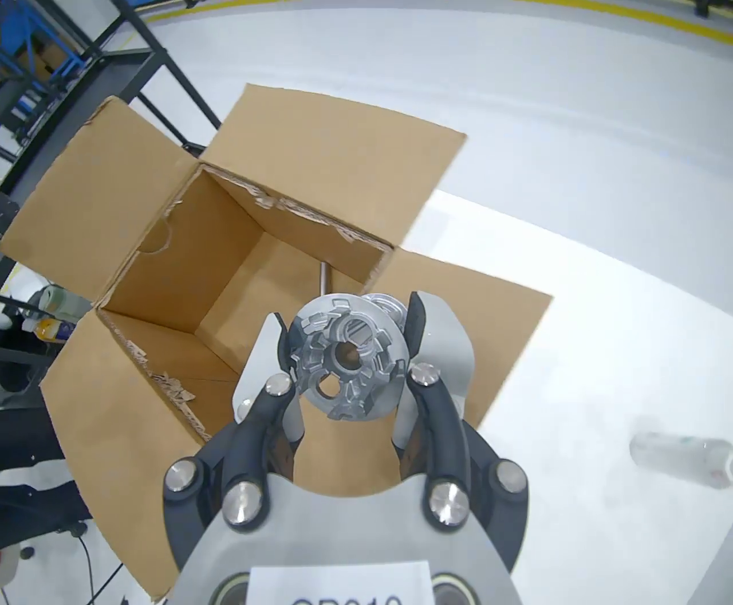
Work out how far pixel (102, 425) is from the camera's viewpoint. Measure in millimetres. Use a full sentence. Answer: Seen from the camera, pixel (102, 425) lies at a depth of 262 millimetres.
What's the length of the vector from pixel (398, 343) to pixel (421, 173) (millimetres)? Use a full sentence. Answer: Pixel (398, 343) and pixel (421, 173) sit about 196 millimetres from each other.
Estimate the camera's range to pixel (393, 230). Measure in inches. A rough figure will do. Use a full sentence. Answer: The distance from the camera to pixel (393, 230) is 9 inches.
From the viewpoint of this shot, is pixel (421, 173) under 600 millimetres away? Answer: Yes.
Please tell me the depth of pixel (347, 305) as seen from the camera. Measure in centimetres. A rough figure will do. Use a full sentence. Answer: Along the camera's viewing axis, pixel (347, 305) is 11 centimetres out.
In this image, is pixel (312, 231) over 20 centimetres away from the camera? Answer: Yes.
